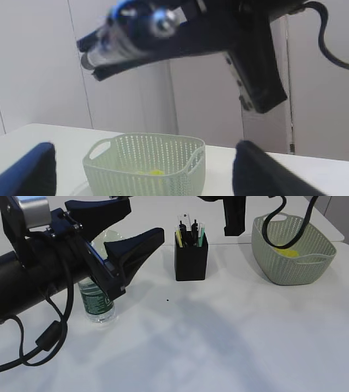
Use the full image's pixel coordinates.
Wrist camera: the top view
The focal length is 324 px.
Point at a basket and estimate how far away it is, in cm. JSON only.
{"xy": [147, 192], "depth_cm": 51.2}
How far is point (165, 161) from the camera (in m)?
0.665
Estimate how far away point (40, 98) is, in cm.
122.2
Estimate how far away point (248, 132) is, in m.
1.803
